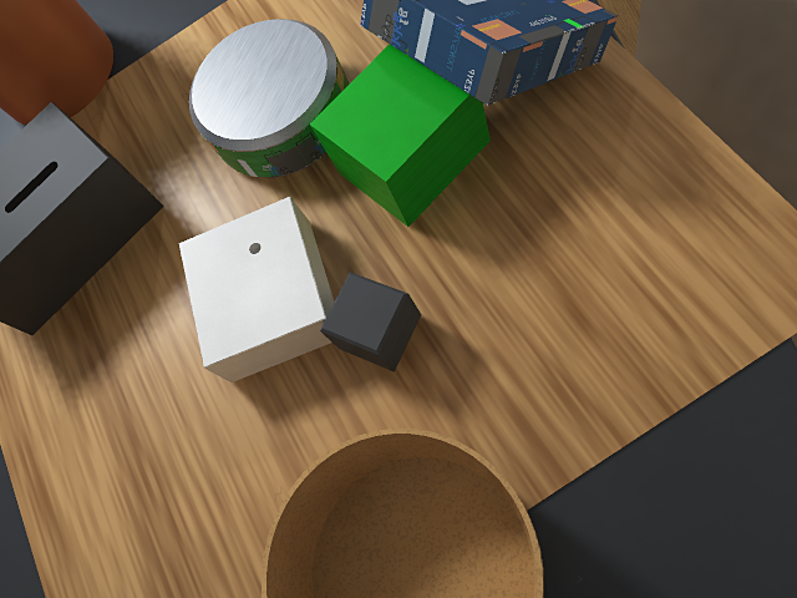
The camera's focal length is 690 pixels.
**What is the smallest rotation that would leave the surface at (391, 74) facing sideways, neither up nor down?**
Around 90°

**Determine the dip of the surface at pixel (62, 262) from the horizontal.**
Around 90°

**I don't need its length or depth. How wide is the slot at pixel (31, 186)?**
Around 0.6 cm

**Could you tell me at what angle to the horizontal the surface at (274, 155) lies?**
Around 90°

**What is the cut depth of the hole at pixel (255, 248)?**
Around 0.5 cm

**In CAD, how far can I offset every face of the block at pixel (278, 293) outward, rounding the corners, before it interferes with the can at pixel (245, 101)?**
Around 3.0 cm

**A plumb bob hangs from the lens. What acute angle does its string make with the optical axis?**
Around 25°

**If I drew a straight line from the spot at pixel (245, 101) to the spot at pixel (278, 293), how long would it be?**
Around 11.0 cm

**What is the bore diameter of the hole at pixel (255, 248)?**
Around 0.6 cm

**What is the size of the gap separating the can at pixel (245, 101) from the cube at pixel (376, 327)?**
Around 8.4 cm

